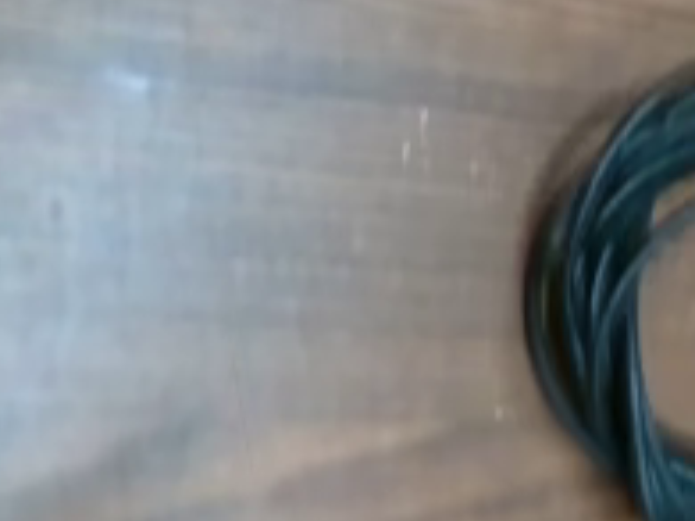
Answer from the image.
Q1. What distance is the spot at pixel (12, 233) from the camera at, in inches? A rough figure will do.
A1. 10 in from the camera.

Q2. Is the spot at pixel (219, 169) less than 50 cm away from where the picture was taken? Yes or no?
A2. Yes

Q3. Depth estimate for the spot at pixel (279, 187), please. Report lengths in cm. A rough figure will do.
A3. The spot at pixel (279, 187) sits about 29 cm away.

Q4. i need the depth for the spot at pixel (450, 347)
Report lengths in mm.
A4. Estimated at 308 mm.

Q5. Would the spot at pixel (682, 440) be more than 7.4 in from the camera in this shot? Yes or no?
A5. Yes

